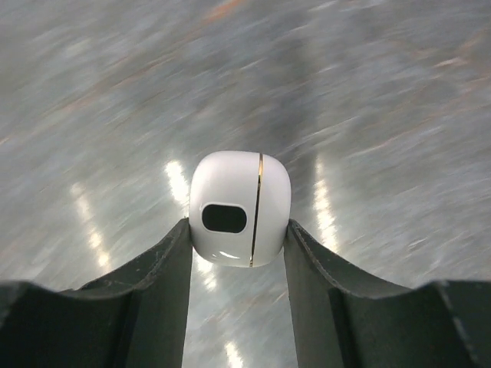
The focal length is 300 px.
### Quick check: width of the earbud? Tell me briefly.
The width across the earbud works out to 0.043 metres.

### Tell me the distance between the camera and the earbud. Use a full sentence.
From where the picture was taken, the earbud is about 0.124 metres away.

